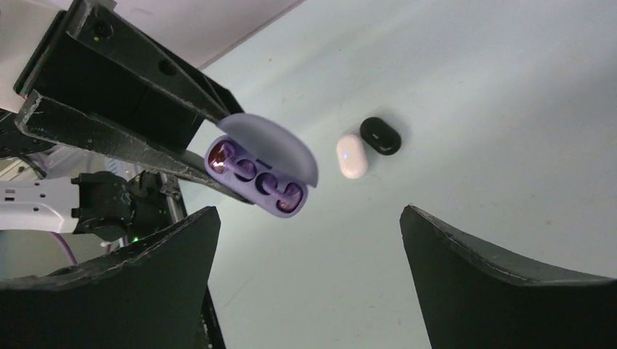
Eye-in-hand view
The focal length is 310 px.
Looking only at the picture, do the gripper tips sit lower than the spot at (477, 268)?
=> No.
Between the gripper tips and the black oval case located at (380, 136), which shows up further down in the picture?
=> In the picture, the gripper tips appear further down.
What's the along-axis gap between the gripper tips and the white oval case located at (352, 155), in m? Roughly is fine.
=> Approximately 0.22 m.
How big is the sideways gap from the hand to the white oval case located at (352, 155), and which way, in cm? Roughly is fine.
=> Roughly 6 cm to the right.
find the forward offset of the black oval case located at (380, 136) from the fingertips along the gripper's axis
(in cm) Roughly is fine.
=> 24 cm or so.
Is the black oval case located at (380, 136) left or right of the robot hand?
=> Looks like right.
